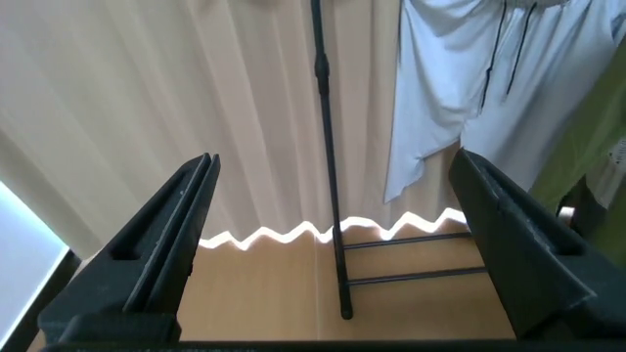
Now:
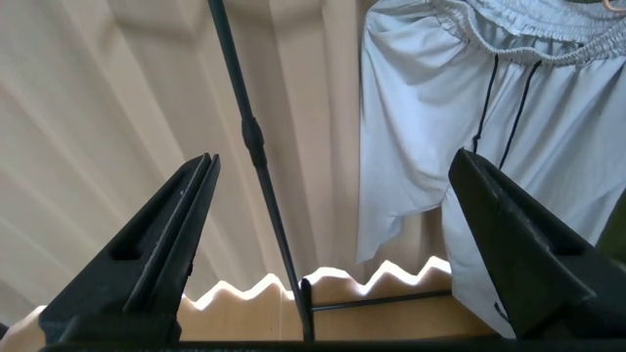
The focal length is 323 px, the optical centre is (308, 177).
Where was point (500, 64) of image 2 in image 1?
[508, 9]
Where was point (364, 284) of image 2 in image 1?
[388, 229]
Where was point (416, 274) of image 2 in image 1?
[433, 221]
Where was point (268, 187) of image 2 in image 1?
[327, 113]
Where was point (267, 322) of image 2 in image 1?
[304, 260]
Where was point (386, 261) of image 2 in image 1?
[407, 212]
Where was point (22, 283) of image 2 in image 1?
[95, 223]
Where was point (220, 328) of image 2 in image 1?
[263, 265]
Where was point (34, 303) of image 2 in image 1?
[100, 245]
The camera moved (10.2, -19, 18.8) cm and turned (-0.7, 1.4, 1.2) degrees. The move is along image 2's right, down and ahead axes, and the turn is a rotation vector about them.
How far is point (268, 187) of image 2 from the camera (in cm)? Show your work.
Same point in image 1: (327, 113)
Lens distortion: small
With the camera's turn undone = (327, 113) rotated by (0.7, -1.4, -1.2) degrees = (318, 109)
Parallax in y = 109 - 187 = -78 px
Pixels from centre = 109 - 177 = -68 px
Depth = (focal length * move down - pixels from centre * move ahead) / parallax = (323 * (-19) - (-68) * 18.8) / (-78) = (-6137 - (-1278.4)) / (-78) = -4858.6 / (-78) = 62.3 cm
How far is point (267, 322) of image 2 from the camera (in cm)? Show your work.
Same point in image 1: (304, 260)
Lens distortion: small
With the camera's turn undone = (304, 260) rotated by (0.7, -1.4, -1.2) degrees = (298, 256)
Parallax in y = 256 - 322 = -66 px
Pixels from centre = 256 - 177 = 79 px
Depth = (focal length * move down - pixels from centre * move ahead) / parallax = (323 * (-19) - 79 * 18.8) / (-66) = (-6137 - 1485.2) / (-66) = -7622.2 / (-66) = 115.5 cm
